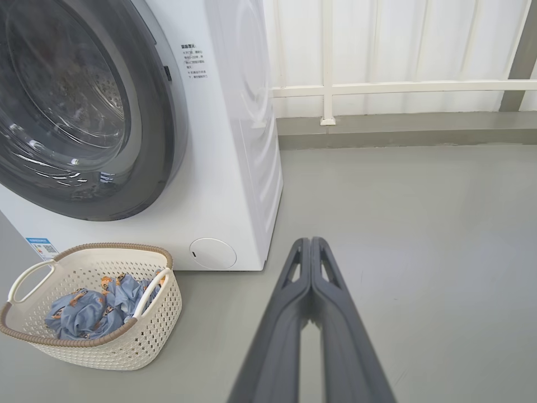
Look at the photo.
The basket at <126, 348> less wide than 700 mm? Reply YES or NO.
YES
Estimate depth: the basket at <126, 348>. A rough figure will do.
44 cm
